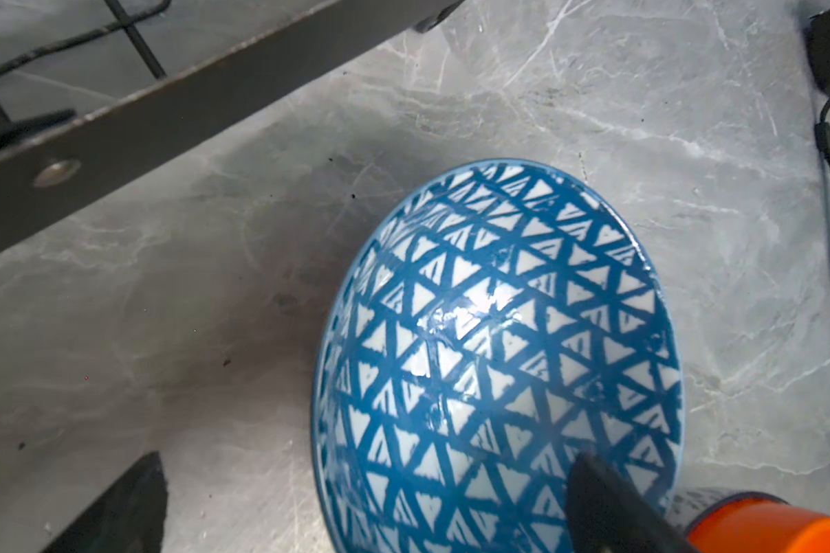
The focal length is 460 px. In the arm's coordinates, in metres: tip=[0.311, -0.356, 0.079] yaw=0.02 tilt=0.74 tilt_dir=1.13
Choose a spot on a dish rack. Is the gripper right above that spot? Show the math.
Dish rack: at (36, 157)
Spot straight below the gripper: (337, 458)
Offset right in the picture ≈ -0.060 m
Offset up in the picture ≈ 0.056 m
Picture right, in the arm's axes = (cos(yaw), sin(yaw)) = (cos(0.02), sin(0.02)) = (1.000, 0.020)
Picture up, in the arm's axes = (-sin(yaw), cos(yaw)) = (-0.020, 1.000)
Move = offset right × picture right + offset up × picture up = -0.060 × (1.000, 0.020) + 0.056 × (-0.020, 1.000) = (-0.061, 0.055) m
New position = tip + move = (0.311, -0.356) + (-0.061, 0.055) = (0.250, -0.301) m
Length of the move = √((-0.061)² + 0.055²) = 0.082 m
Lined up (within 0.02 m)? 0.082 ≥ 0.02, so no
